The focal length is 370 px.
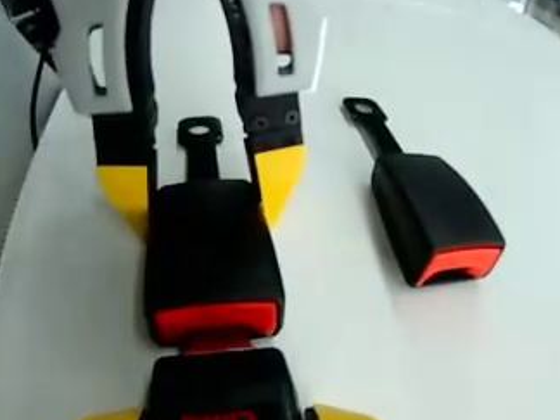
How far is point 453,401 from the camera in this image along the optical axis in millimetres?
130

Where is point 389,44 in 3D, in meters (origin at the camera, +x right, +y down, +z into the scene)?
(0.132, -0.191, 0.380)

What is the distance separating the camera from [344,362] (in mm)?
140

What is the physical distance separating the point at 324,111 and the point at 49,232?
0.199m

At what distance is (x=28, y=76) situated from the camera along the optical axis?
0.246 meters

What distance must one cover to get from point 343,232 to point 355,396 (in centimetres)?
8.3

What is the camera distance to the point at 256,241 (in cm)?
13.9

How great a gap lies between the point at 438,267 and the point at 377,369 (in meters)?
0.053

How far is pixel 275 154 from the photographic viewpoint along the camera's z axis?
0.149 meters

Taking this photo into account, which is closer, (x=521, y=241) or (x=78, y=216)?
(x=78, y=216)

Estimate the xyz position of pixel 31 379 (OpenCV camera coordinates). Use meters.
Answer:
(-0.102, 0.070, 0.116)

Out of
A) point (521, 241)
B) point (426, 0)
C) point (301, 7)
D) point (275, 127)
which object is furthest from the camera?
point (426, 0)

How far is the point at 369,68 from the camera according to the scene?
32.4 cm

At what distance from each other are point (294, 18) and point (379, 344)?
0.438 ft

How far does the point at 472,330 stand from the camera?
154mm

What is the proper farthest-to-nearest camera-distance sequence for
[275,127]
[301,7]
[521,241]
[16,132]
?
[16,132], [521,241], [275,127], [301,7]

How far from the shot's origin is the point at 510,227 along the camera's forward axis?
204 mm

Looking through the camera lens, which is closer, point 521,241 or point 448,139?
point 521,241

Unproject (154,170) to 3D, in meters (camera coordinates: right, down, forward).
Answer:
(-0.053, -0.018, 0.151)

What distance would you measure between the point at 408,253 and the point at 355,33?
0.322 m

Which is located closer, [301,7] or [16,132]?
[301,7]

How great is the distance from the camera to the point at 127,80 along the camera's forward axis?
11.9 centimetres

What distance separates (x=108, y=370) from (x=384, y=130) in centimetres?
21.3
